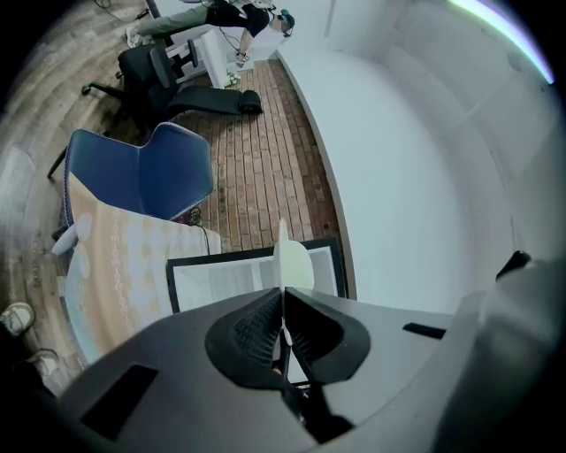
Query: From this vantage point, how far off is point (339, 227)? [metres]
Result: 0.72 metres
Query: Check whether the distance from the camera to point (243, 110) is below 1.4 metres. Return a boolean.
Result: True
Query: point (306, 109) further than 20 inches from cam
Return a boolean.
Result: True
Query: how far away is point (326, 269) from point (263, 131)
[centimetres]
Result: 94 centimetres
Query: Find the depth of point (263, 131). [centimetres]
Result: 81 centimetres
